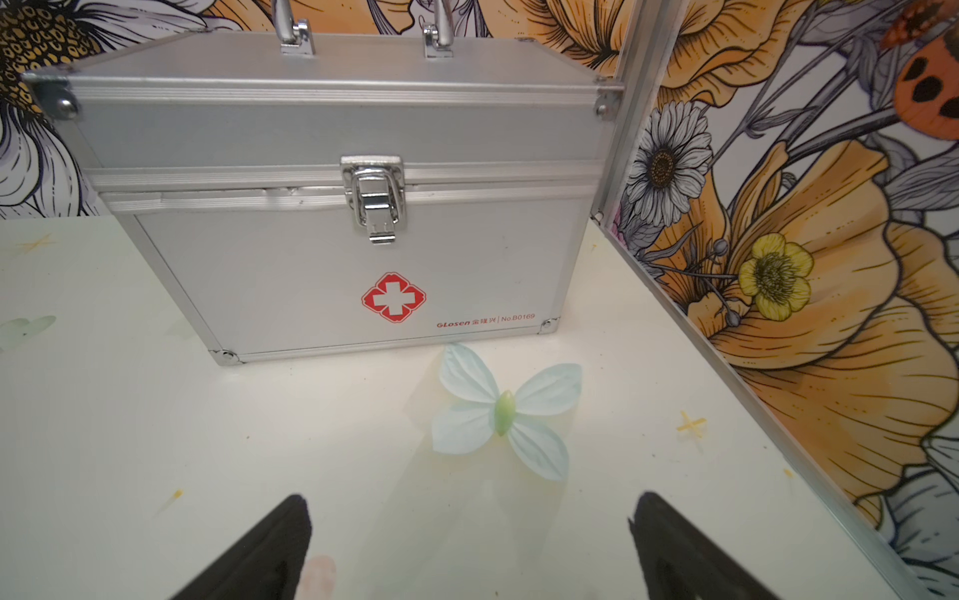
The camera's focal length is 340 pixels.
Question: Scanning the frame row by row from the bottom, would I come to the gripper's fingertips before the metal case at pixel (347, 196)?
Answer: Yes

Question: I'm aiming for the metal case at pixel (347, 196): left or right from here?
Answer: Left

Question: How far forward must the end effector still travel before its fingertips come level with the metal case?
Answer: 4.6 inches

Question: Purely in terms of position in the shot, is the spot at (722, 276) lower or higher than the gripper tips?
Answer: Higher

